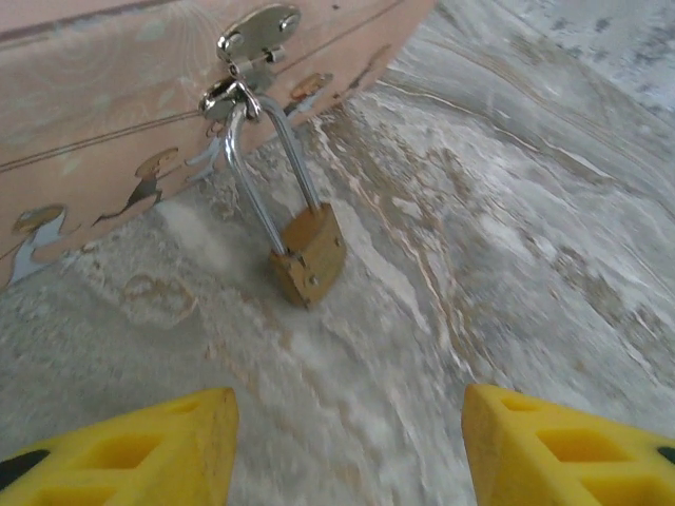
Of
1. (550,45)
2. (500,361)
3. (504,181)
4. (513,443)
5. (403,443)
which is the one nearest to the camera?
(513,443)

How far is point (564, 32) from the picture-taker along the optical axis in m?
0.342

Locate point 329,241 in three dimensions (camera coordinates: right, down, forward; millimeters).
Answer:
(-5, -4, 144)

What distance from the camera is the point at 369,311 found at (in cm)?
16.6

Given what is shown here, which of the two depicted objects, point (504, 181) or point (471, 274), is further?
point (504, 181)

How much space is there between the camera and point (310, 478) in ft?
0.443

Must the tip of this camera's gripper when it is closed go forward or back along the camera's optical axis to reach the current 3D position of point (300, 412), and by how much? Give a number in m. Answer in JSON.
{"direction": "forward", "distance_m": 0.048}

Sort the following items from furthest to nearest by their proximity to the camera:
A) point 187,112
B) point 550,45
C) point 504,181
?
1. point 550,45
2. point 504,181
3. point 187,112

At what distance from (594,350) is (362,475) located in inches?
6.01

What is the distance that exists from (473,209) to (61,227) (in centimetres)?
17.8

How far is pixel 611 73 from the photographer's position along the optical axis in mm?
369

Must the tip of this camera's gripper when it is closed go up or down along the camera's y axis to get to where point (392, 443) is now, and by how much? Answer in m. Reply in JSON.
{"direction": "down", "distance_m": 0.035}

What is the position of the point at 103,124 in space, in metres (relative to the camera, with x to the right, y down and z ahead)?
(-0.047, -0.025, 0.080)

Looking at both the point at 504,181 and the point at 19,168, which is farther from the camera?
the point at 504,181

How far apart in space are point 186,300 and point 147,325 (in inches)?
0.55

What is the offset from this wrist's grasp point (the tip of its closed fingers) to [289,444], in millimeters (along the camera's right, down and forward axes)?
(-19, 28, 43)

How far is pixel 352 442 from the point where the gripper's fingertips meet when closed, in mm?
61

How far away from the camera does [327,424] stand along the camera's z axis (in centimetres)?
14.3

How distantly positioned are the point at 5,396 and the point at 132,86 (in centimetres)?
9.1

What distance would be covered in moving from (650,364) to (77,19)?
11.81 inches

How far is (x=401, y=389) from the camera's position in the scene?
0.161 metres

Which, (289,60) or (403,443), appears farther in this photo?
(403,443)

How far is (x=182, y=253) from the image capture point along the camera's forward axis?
141mm

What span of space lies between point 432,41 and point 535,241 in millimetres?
135

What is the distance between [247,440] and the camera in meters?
0.130

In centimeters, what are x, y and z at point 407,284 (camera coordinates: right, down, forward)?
(2.8, 1.3, 17.9)

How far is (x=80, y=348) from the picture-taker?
11.8 cm
